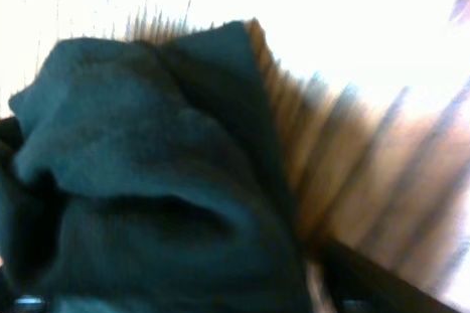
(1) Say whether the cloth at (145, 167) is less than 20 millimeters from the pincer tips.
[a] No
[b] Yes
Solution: [a]
